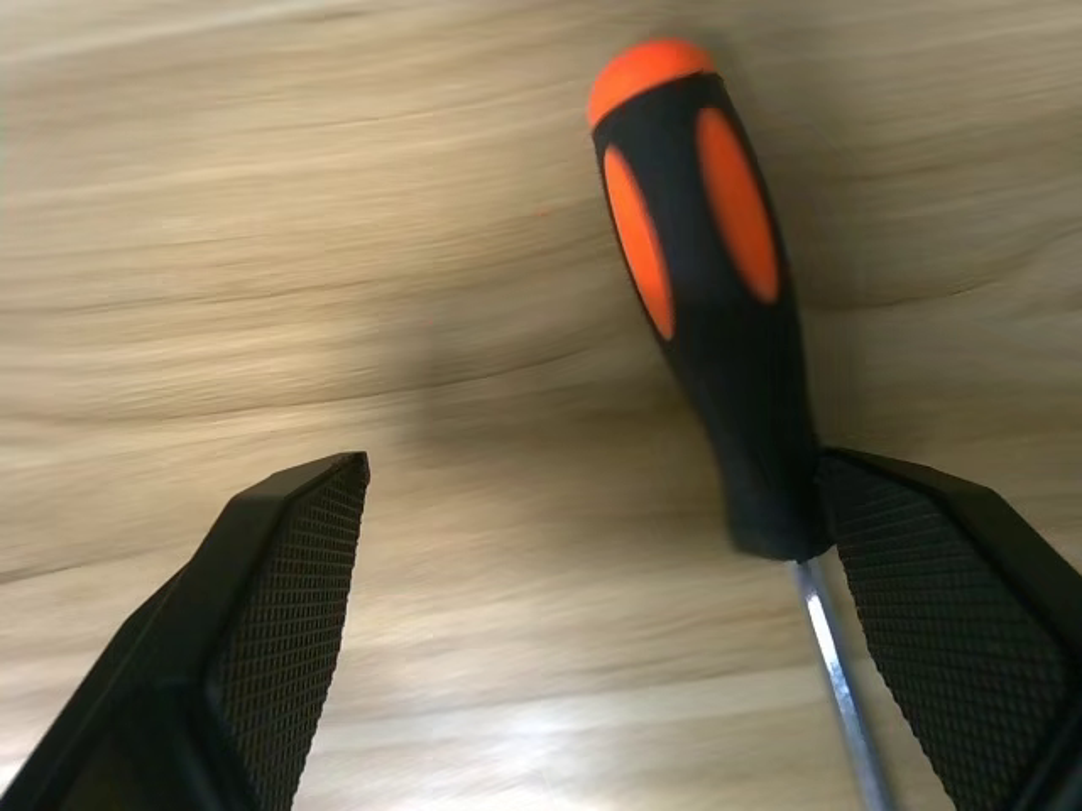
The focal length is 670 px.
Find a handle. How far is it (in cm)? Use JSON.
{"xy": [688, 206], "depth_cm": 9.7}
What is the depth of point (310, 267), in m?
0.125
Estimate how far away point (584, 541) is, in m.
0.118
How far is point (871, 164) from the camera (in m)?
0.113
